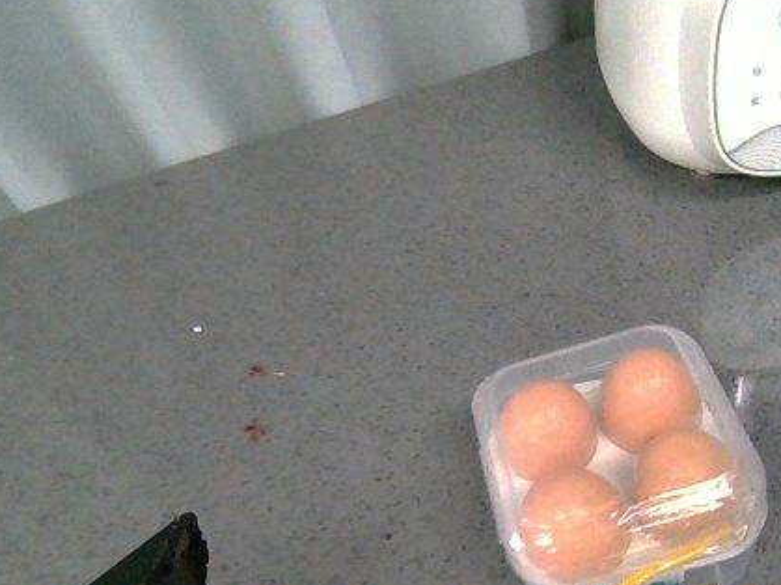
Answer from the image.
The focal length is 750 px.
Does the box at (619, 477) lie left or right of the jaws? Confirmed: right.
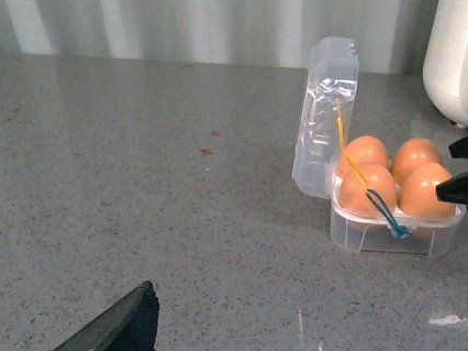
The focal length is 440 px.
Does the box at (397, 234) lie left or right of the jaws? Confirmed: right.
